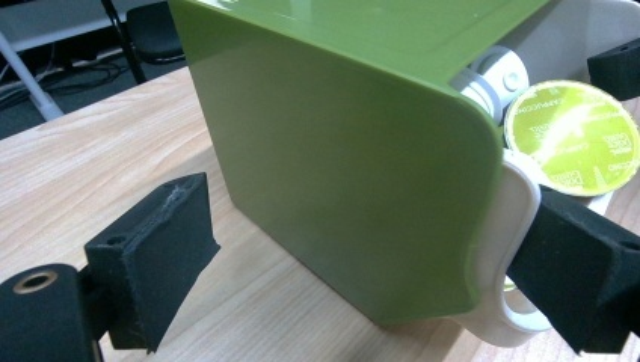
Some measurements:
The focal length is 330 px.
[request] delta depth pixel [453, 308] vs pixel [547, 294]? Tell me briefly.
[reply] By about 3.5 cm.
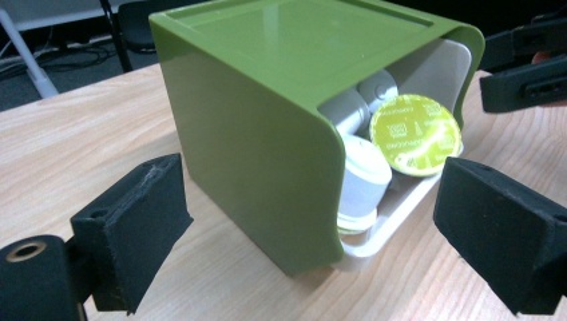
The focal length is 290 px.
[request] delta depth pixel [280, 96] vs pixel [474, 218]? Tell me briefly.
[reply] By about 3.0 cm.
